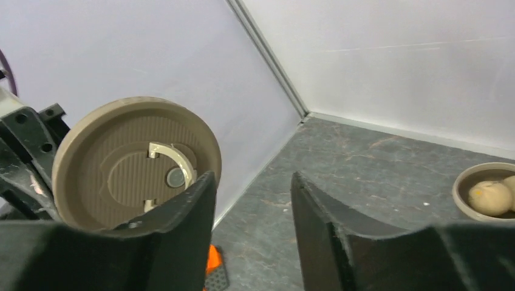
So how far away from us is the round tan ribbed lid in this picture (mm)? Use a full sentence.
From the viewpoint of this photo, the round tan ribbed lid is 173 mm away.
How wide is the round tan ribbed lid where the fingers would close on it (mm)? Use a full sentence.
The round tan ribbed lid has a width of 72 mm.
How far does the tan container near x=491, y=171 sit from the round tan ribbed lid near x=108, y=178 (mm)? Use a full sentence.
The vector from the round tan ribbed lid near x=108, y=178 to the tan container near x=491, y=171 has a length of 576 mm.
